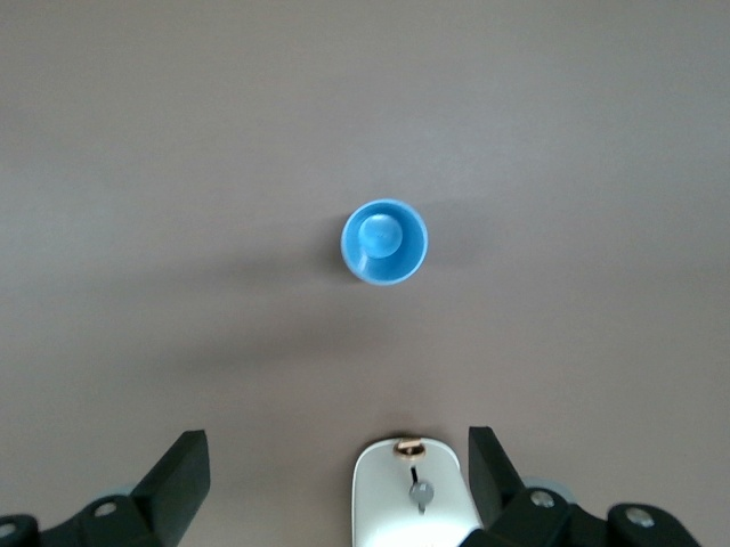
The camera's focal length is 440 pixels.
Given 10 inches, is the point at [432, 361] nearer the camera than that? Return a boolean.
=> false
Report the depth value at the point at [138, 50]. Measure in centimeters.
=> Approximately 50.5 centimeters.
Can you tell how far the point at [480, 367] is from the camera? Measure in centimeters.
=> 56.5 centimeters from the camera.
